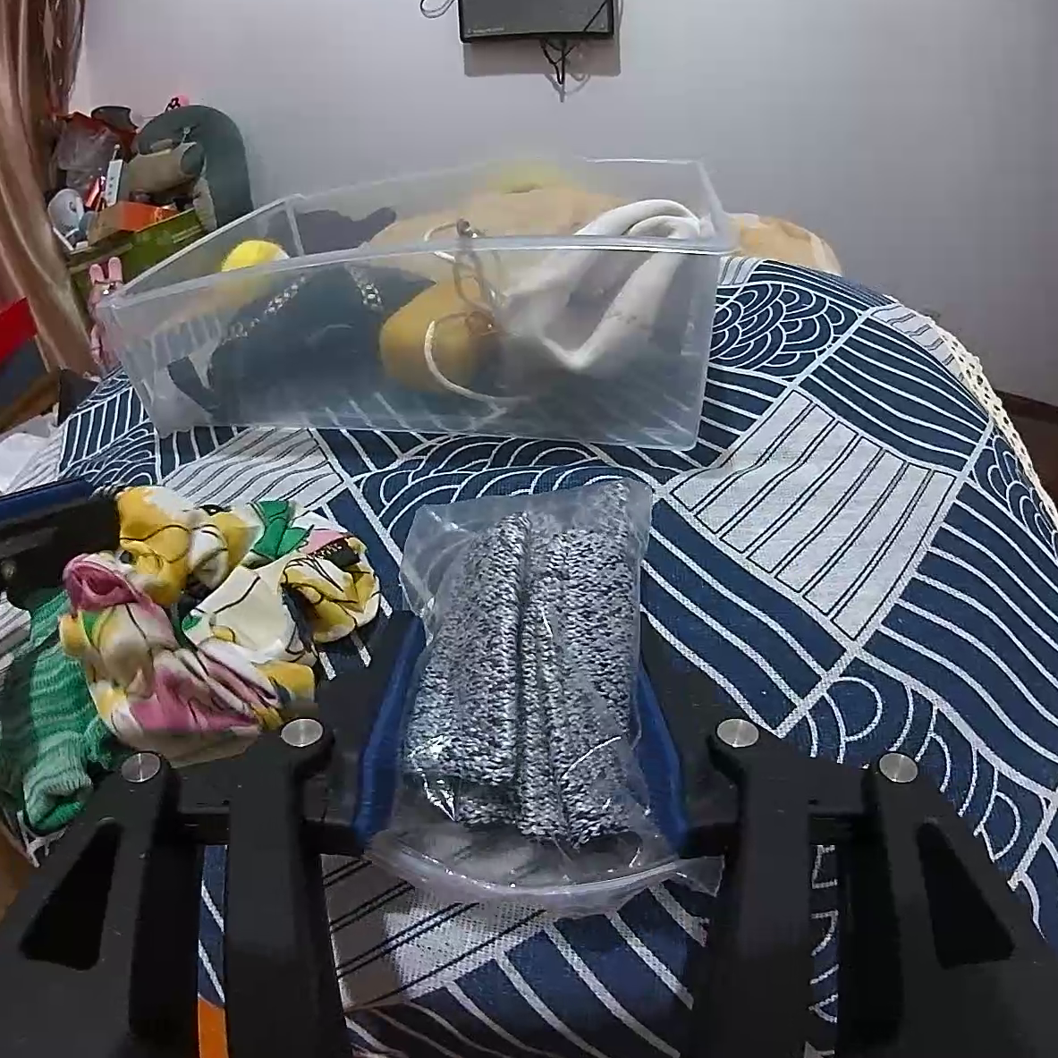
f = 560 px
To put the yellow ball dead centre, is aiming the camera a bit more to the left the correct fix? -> Yes.
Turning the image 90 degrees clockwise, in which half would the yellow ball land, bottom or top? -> Top.
